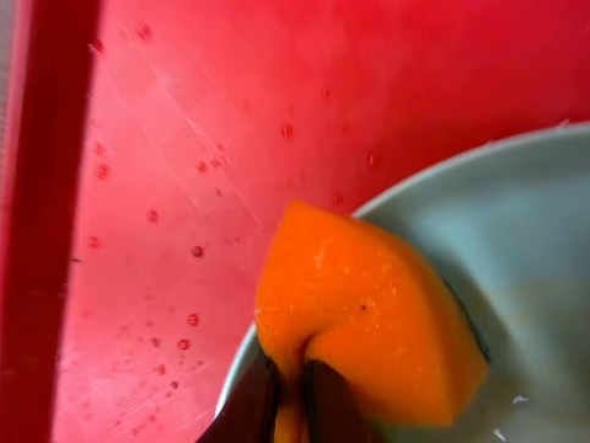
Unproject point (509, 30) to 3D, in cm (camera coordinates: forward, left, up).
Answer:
(10.2, -5.5, 4.9)

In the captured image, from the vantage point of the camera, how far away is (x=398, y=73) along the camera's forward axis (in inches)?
4.21

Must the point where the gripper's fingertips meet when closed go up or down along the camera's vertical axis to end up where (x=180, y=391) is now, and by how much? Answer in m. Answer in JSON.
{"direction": "down", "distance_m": 0.019}

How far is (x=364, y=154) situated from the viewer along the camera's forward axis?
0.361ft

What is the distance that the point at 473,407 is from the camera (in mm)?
106

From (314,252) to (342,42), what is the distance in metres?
0.06

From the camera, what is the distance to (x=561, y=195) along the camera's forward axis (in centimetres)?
9.6

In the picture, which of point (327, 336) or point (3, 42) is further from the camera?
point (3, 42)

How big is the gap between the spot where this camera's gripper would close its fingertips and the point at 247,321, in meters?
0.03

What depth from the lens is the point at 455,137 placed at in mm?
106

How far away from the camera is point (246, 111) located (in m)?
0.11

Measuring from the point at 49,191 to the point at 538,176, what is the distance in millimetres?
134

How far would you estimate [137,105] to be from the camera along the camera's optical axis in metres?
0.12

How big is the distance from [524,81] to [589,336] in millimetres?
67

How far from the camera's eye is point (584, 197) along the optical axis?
0.10 metres

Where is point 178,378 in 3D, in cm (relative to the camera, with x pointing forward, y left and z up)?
(12.4, 3.6, -4.9)

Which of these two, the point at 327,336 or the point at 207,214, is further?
the point at 207,214

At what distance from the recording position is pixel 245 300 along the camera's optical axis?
0.12 metres

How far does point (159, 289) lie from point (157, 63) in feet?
0.22

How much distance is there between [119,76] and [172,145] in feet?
0.09

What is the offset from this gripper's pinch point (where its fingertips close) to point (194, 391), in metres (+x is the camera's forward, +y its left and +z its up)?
(0.028, 0.030, -0.019)

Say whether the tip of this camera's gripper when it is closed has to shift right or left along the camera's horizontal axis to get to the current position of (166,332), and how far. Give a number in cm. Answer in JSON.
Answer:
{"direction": "left", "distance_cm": 3.9}

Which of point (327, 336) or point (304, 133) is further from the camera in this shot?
point (304, 133)

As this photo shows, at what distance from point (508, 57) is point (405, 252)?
0.190 ft

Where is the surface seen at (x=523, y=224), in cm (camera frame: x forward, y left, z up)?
(9.8, -5.6, -0.1)
